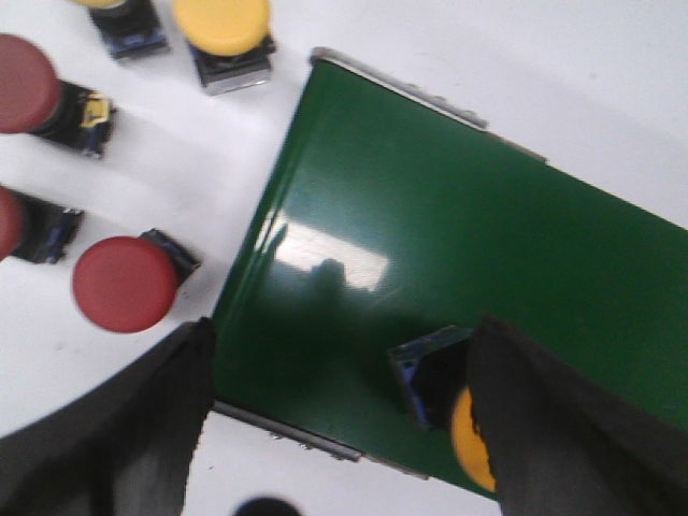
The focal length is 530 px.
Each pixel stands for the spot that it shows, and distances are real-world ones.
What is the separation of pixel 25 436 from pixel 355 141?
17.5cm

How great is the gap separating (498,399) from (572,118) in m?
0.25

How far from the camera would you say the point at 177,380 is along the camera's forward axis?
10.2cm

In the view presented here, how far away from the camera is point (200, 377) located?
0.384 ft

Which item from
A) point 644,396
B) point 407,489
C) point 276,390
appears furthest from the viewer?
point 407,489

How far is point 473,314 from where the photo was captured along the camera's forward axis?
0.23 m

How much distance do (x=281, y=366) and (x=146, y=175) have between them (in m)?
0.13

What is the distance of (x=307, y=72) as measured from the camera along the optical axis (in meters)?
0.29

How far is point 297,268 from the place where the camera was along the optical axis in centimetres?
22.1

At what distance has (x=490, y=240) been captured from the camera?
235mm

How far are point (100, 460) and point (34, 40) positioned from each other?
0.27 metres

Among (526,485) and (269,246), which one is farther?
(269,246)

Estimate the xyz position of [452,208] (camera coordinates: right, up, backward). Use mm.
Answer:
(47, 12, -232)

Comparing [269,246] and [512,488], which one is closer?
[512,488]

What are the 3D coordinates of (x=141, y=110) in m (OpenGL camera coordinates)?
(-0.106, 0.065, -0.277)

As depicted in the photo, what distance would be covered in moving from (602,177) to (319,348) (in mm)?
209

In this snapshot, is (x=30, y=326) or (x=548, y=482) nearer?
(x=548, y=482)

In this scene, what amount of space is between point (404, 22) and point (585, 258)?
162 mm

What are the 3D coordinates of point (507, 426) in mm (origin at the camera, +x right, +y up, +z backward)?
(32, -38, -105)

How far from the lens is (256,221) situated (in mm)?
223

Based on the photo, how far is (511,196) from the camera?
23.7cm

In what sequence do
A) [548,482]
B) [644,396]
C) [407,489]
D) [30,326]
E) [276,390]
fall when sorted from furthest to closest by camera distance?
1. [407,489]
2. [30,326]
3. [644,396]
4. [276,390]
5. [548,482]

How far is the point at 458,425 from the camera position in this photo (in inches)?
6.51
